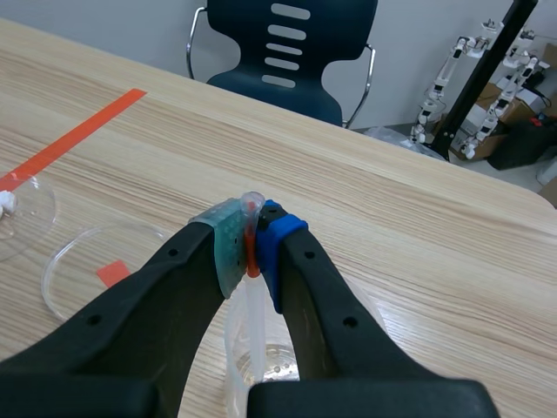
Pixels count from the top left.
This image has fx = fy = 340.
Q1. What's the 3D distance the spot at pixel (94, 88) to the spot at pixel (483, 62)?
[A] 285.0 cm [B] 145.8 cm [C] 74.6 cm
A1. B

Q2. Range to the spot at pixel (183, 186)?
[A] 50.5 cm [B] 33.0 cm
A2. B

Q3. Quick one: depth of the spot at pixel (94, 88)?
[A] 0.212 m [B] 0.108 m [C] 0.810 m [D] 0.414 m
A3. D

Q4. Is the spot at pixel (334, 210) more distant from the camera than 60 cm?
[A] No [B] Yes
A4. A

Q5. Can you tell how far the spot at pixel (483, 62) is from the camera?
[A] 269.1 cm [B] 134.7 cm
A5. B

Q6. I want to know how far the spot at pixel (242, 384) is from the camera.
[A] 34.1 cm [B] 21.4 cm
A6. B

